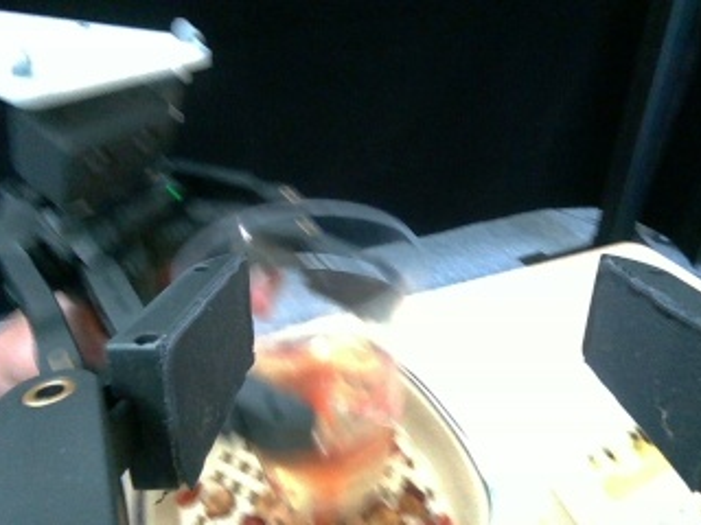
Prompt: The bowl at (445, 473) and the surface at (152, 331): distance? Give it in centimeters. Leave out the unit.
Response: 19.2

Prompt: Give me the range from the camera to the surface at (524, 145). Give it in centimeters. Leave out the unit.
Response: 142.8

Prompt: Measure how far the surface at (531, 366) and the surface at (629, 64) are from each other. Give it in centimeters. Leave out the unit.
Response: 137.4

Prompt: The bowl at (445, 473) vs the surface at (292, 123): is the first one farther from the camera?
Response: No

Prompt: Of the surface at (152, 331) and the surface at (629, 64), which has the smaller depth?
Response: surface at (152, 331)

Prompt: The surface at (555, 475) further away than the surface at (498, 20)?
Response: No

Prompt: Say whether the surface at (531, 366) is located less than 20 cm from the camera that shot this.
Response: No

